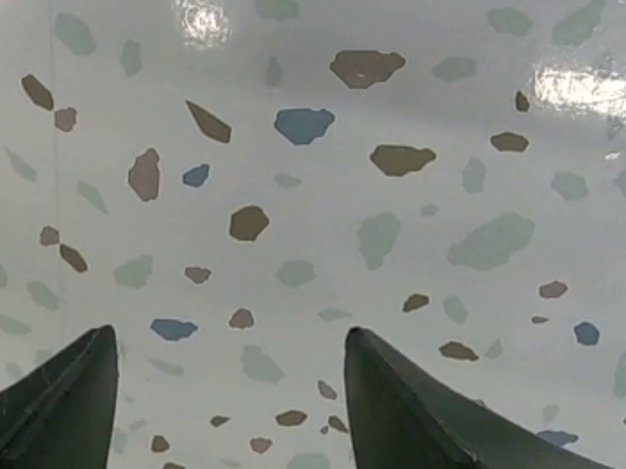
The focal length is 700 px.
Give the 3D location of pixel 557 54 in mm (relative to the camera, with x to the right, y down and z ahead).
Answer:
(66, -49, 199)

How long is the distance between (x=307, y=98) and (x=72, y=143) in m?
0.086

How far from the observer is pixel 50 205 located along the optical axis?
256mm

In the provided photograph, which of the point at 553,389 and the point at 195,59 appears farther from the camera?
the point at 553,389

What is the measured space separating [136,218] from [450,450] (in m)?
0.188

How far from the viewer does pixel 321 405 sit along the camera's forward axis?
0.280m

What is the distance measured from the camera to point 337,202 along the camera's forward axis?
0.234 m

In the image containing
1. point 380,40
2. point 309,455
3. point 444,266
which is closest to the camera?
point 380,40

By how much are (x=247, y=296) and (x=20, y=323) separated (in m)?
0.106

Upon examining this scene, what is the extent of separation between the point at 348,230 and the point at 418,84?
0.177ft

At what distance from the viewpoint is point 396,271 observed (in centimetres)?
24.3

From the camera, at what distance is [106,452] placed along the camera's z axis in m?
0.131

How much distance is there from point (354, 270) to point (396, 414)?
0.470 feet

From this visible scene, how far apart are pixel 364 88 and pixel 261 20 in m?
0.037

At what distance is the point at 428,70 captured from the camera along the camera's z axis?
207 mm

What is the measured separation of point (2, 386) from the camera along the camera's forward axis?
0.312 metres

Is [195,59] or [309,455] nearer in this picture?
[195,59]

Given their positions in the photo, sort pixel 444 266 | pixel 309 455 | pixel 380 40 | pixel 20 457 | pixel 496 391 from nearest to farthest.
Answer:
pixel 20 457, pixel 380 40, pixel 444 266, pixel 496 391, pixel 309 455

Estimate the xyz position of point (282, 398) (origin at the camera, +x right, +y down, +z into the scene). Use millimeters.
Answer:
(-13, 66, 282)

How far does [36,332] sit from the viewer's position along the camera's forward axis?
0.951ft

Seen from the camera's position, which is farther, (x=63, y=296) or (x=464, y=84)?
(x=63, y=296)

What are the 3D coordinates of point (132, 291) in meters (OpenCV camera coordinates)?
(-0.071, 0.022, 0.269)

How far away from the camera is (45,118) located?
23.7cm
